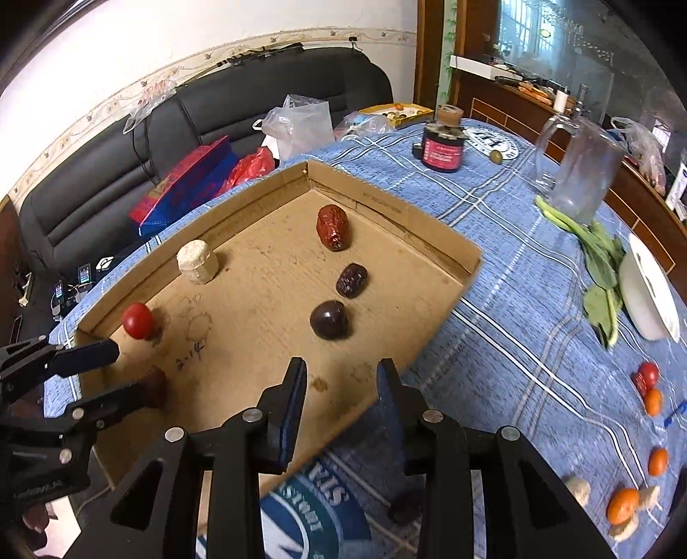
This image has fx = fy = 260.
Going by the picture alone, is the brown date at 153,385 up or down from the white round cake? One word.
down
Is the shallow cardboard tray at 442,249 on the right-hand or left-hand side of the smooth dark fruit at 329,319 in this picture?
right
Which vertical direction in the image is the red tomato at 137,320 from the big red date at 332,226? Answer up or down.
down
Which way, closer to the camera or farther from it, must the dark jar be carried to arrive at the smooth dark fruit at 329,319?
closer
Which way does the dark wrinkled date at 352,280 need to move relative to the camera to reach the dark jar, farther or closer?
farther
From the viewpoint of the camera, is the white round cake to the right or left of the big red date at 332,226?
left
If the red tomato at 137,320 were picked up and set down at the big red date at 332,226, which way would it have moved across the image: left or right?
right
